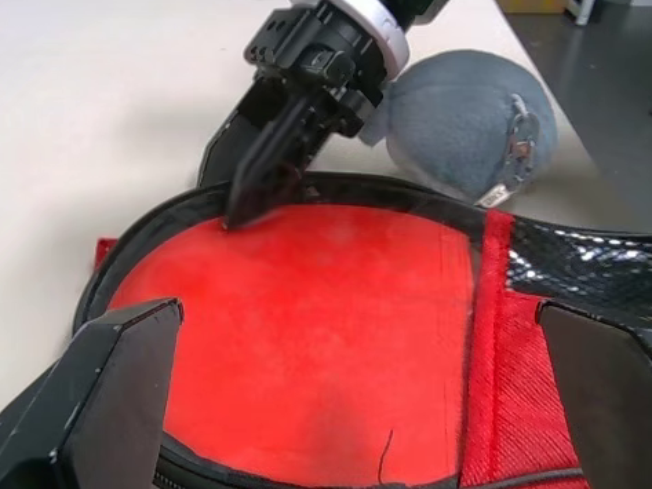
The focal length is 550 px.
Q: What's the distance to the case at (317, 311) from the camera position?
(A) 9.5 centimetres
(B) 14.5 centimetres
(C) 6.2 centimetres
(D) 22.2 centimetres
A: (D) 22.2 centimetres
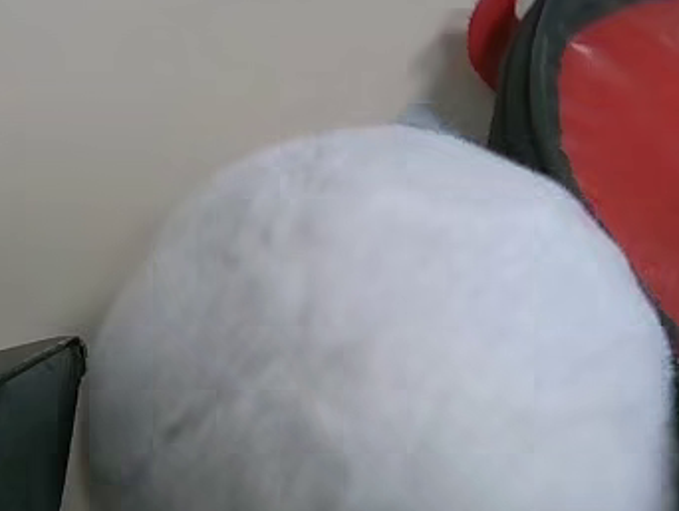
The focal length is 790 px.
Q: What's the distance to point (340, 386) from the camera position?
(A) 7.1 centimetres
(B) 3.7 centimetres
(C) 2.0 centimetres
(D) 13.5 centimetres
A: (A) 7.1 centimetres
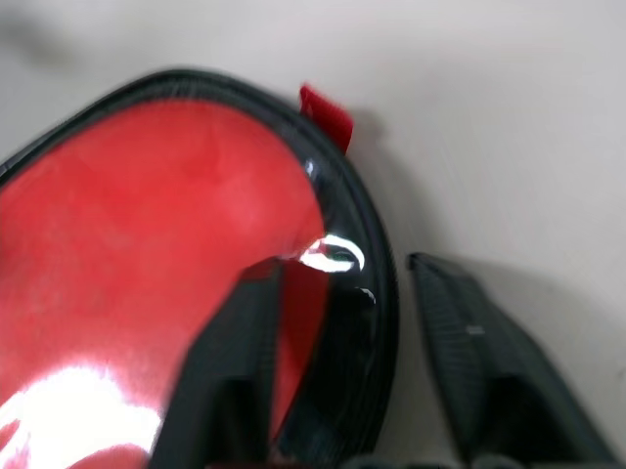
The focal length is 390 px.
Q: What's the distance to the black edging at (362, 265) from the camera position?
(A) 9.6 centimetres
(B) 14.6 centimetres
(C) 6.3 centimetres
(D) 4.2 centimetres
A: (A) 9.6 centimetres
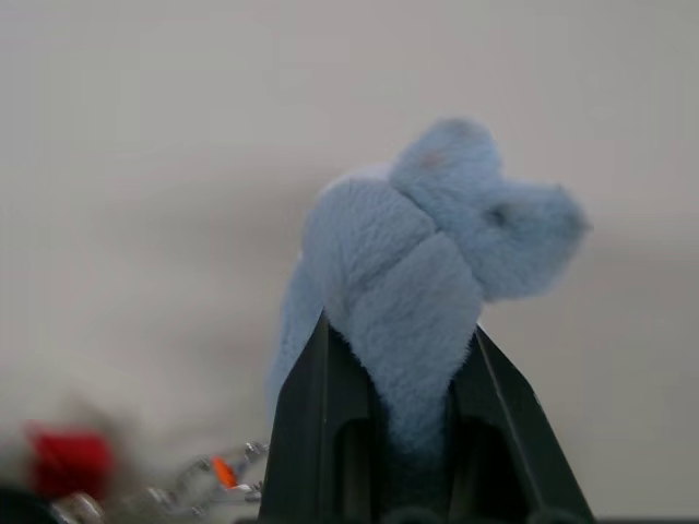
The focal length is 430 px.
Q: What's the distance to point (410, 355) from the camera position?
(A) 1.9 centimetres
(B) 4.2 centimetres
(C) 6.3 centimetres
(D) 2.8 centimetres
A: (C) 6.3 centimetres
